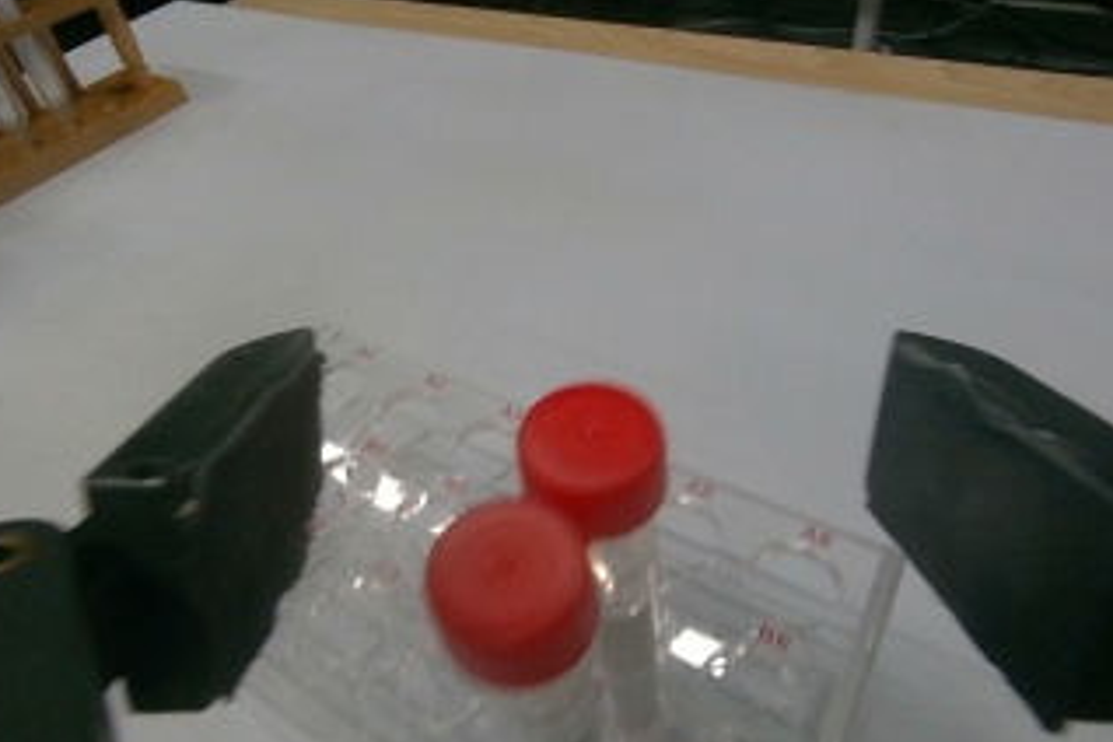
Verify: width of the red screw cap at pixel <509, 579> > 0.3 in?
yes
